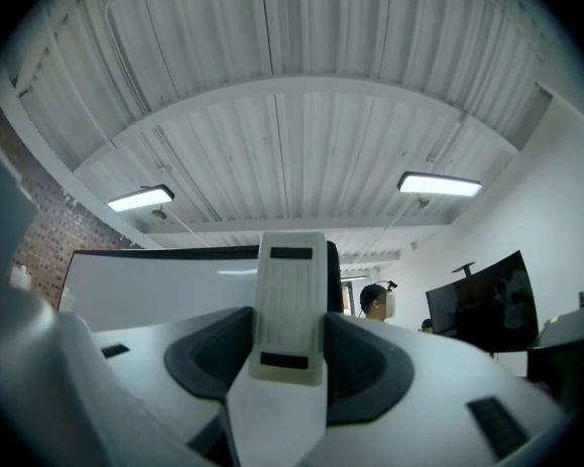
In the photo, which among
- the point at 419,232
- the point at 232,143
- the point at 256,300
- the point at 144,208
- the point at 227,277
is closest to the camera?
the point at 256,300

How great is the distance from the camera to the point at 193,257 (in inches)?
9.11

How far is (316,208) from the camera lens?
6.923 feet

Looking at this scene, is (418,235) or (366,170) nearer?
(366,170)

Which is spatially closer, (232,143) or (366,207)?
(232,143)

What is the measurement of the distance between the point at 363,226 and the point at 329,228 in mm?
552

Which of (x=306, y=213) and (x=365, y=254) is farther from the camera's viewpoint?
(x=365, y=254)

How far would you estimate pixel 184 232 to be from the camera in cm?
230.7

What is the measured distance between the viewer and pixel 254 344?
96mm

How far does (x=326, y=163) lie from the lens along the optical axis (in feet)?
4.767

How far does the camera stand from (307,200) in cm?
195.3

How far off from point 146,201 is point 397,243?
4.500m

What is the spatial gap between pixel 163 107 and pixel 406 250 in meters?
4.906

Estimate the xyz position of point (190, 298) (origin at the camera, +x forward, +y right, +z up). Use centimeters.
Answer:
(19.8, -15.6, -10.1)

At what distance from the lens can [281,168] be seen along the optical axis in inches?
59.35

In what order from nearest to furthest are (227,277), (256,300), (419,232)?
(256,300)
(227,277)
(419,232)

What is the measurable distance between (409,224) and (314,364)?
287.6 centimetres

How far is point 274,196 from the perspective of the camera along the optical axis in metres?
1.877

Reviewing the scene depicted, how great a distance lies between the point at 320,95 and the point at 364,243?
9.725ft

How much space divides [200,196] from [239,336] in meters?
2.169

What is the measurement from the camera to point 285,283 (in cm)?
10.6

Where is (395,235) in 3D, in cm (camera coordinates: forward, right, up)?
(283.3, 215.3, -5.2)

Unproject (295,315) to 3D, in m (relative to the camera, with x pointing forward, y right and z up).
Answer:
(0.100, 0.002, -0.058)
